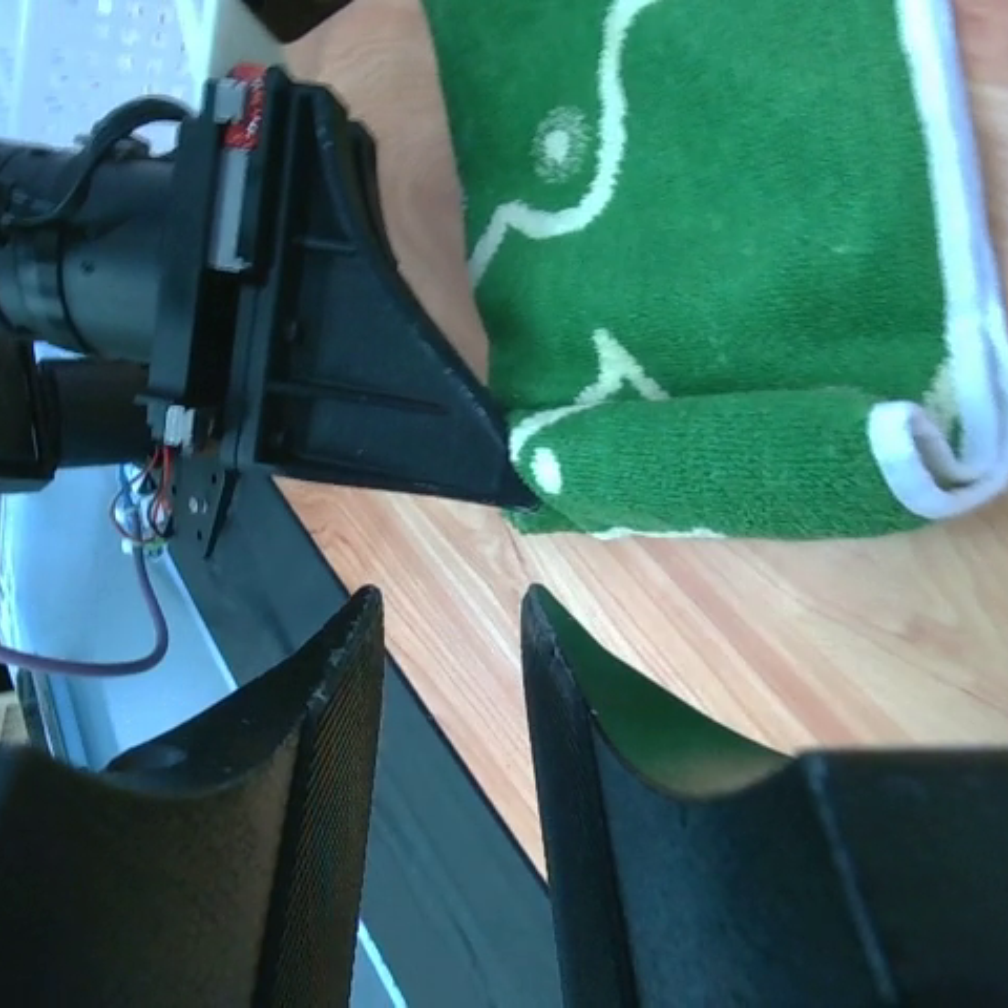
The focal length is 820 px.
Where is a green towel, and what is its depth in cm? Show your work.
Pixel: (731, 261)
Opposite edges: (477, 296), (983, 212)
Size in the image = sqrt((983 - 477)^2 + (296 - 212)^2) = 513 px
Physical size ≈ 12.7 cm
Distance from the camera = focal length * physical size / size in the image = 820 * 12.7 / 513 = 20.3 cm
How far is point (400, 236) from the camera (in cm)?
30.8
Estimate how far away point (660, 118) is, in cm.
19.9
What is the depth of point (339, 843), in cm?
8.8
